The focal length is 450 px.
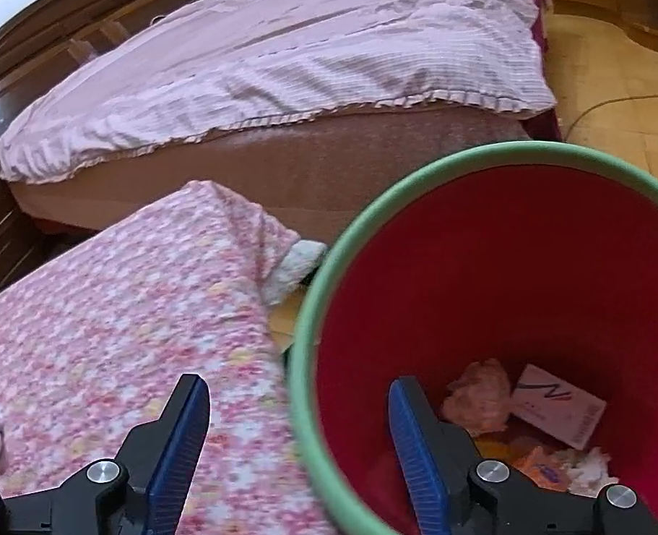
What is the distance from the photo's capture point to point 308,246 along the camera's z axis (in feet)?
1.664

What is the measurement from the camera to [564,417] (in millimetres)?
341

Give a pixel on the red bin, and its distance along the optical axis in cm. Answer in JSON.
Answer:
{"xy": [530, 282], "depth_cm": 30.4}

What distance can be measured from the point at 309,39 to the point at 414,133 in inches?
19.63

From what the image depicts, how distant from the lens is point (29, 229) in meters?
1.633

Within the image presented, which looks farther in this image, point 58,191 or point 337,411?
point 58,191

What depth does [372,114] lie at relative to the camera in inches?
26.71

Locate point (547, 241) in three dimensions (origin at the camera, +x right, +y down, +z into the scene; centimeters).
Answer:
(14.8, -1.7, 27.6)

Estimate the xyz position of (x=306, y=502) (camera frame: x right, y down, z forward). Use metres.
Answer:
(-0.008, 0.099, 0.171)

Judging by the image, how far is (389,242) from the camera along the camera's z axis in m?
0.266

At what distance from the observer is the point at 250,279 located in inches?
12.15

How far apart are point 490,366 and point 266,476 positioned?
25.7 cm

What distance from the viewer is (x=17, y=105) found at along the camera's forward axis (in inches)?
65.60

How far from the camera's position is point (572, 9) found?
81.88 inches

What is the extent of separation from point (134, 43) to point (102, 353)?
221.8cm

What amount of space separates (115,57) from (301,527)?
7.350 feet

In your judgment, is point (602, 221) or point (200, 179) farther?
point (200, 179)

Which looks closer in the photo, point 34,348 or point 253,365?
point 253,365
